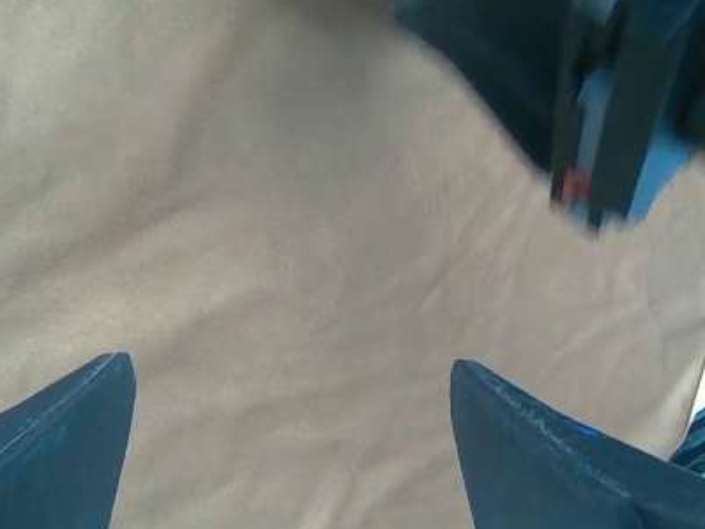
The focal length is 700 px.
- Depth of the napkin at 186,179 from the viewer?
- ~224 millimeters
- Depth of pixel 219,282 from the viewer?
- ~238 millimeters
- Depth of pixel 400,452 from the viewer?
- ~305 millimeters
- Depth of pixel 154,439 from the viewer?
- ~235 millimeters
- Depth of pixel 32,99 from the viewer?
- ~192 millimeters
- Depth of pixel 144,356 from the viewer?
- ~227 millimeters
